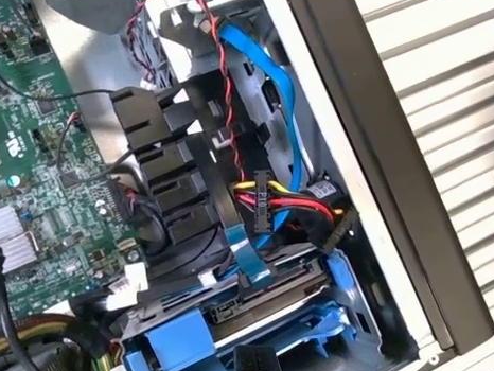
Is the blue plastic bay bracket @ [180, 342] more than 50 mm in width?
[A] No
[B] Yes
[A] No
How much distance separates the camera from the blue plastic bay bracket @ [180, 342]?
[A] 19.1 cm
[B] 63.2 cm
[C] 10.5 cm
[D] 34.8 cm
[A] 19.1 cm
